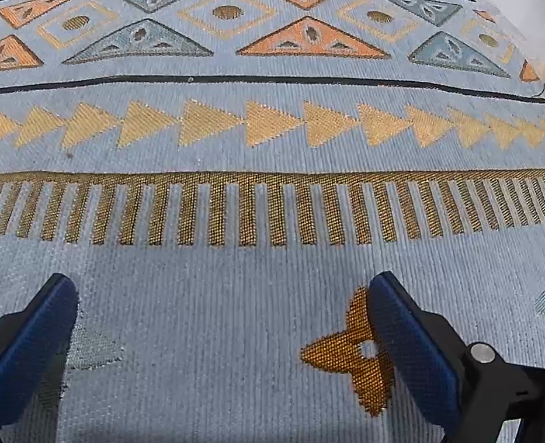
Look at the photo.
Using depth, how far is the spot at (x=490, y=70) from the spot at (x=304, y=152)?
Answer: about 0.161 m
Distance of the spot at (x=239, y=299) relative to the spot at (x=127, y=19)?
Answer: about 0.183 m
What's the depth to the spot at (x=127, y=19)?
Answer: about 0.184 m
